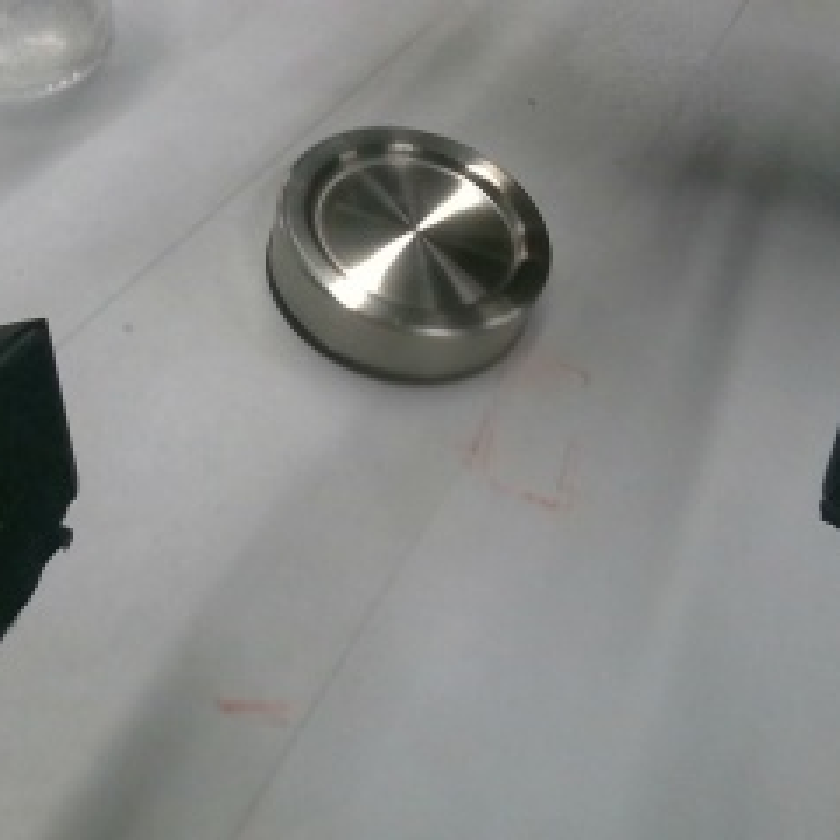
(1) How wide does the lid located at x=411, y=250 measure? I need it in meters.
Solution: Roughly 0.068 meters
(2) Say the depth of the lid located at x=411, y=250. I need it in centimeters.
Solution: Roughly 18.9 centimeters
